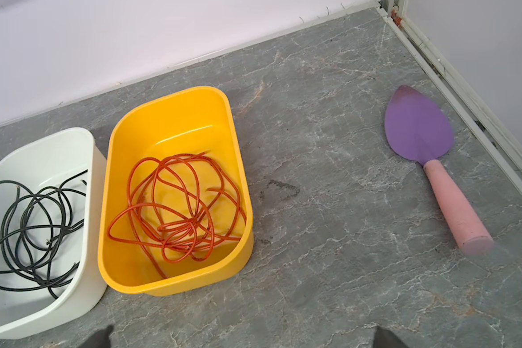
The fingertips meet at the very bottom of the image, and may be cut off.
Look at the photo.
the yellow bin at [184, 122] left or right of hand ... Left
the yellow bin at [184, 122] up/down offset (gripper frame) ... 1.7 inches down
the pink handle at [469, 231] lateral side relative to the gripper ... Right
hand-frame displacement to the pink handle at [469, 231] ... 7.9 inches right / 2.8 inches down / 5.9 inches forward
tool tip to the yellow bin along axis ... 14.3 inches
